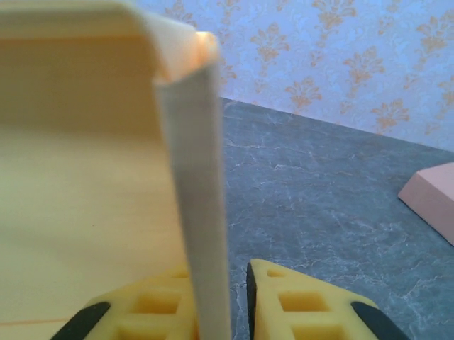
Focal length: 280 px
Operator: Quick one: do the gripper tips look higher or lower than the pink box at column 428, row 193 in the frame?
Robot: lower
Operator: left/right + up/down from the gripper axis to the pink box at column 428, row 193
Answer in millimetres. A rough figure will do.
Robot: right by 219 mm, down by 85 mm
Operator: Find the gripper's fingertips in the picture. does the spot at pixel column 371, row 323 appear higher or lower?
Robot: lower
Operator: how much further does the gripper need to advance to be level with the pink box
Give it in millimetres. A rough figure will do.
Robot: 192 mm
